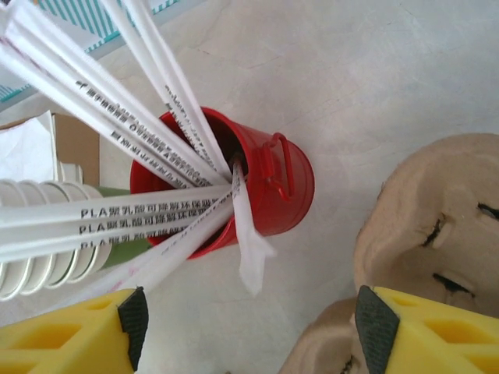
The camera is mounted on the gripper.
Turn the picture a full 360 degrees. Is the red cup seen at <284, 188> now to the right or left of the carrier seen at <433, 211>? left
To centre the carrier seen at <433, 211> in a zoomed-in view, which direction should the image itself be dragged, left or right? left
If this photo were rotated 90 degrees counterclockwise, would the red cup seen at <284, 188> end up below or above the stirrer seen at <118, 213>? above
